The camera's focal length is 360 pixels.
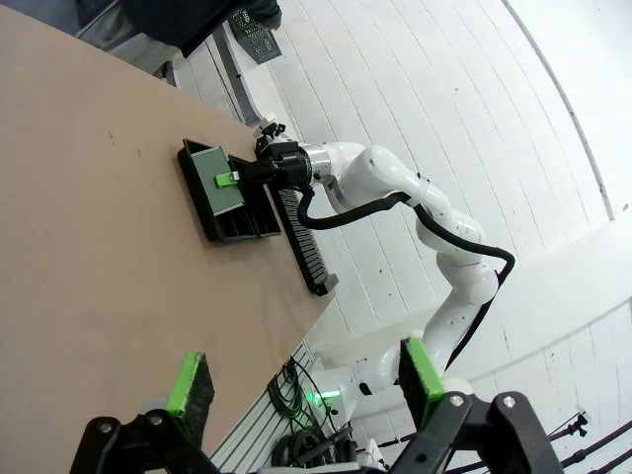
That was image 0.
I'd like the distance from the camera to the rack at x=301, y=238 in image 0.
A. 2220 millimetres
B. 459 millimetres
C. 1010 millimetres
C
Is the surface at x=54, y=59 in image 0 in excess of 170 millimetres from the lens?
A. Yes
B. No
A
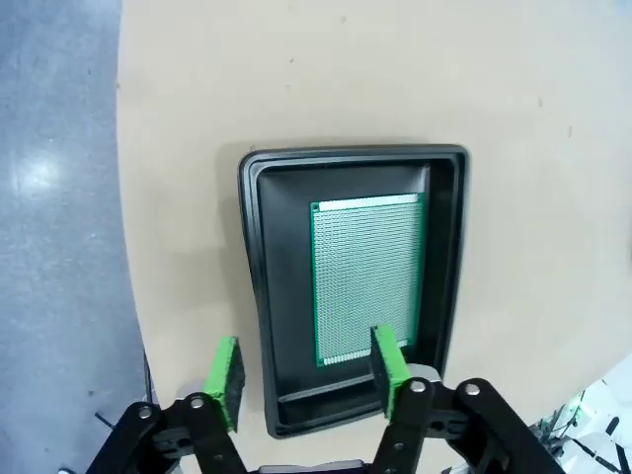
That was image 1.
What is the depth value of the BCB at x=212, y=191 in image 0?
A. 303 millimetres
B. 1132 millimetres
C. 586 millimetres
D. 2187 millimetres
C
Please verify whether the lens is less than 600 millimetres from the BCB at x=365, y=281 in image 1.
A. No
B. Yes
B
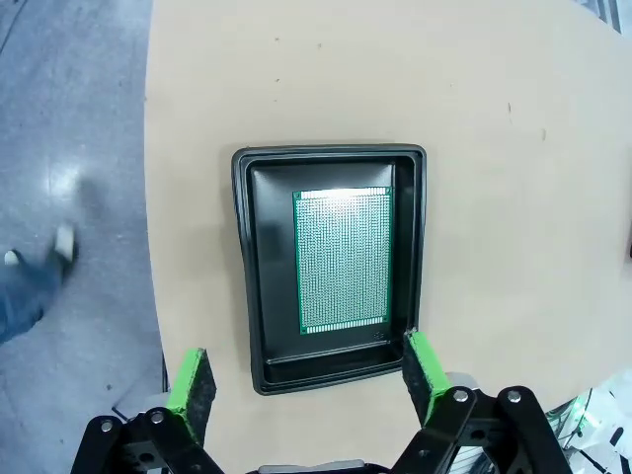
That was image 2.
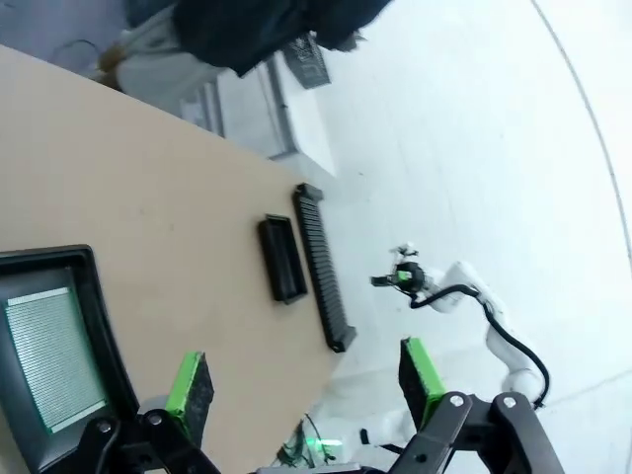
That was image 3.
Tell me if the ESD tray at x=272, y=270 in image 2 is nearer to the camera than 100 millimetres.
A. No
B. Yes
A
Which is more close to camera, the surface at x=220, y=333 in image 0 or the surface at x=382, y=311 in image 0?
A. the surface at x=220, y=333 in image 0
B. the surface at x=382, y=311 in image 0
A
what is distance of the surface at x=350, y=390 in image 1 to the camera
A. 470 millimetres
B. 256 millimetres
B
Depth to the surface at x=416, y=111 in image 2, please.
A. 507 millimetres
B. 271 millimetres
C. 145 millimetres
B
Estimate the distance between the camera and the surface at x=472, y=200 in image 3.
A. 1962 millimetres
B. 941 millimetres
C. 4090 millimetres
A
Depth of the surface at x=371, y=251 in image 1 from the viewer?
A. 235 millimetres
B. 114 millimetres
A
